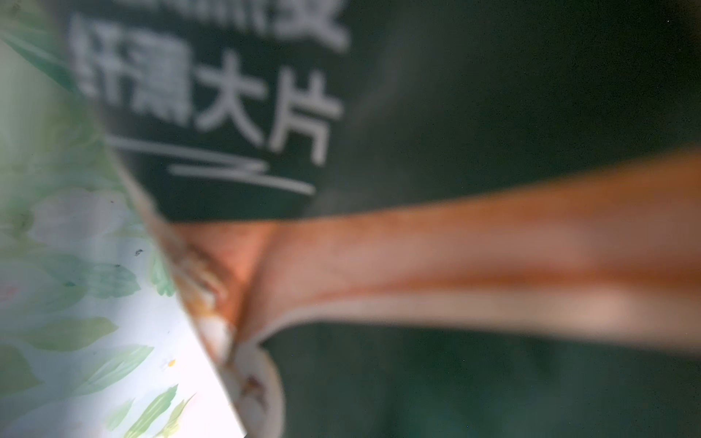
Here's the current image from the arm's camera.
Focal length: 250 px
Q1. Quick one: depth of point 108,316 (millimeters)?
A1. 178 mm

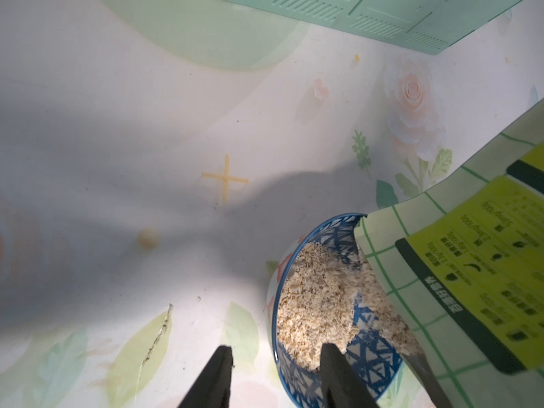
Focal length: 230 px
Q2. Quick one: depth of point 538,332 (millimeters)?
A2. 93 mm

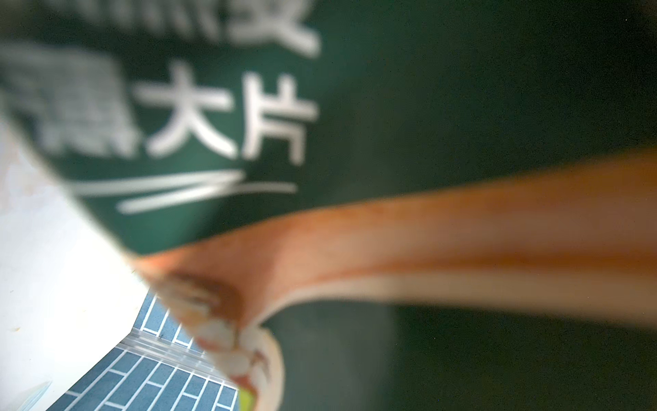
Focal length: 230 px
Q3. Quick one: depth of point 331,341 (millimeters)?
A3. 77 mm

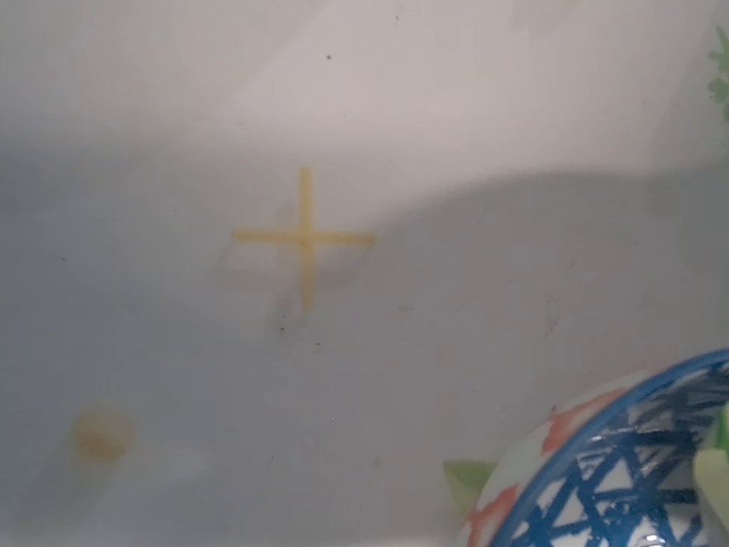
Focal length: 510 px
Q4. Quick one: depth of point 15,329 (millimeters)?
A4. 124 mm

